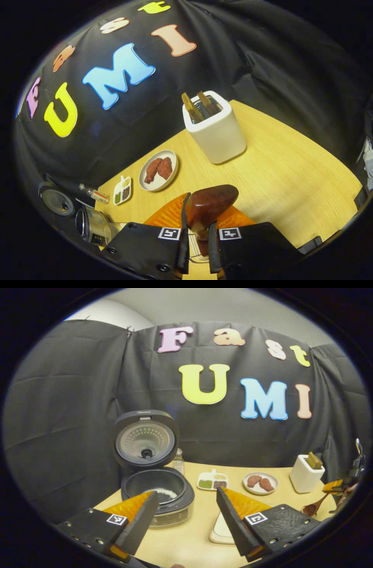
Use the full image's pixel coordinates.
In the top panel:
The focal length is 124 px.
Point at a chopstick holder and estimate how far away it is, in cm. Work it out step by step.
Location: (217, 134)
Edges: (192, 138), (235, 115)
Size in the image = √((235 - 192)² + (138 - 115)²) = 49 px
Physical size ≈ 11.8 cm
Depth = focal length · physical size / size in the image = 124 · 11.8 / 49 = 29.9 cm
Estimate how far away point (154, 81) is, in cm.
58.6
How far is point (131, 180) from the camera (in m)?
0.534
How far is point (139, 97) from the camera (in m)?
0.596
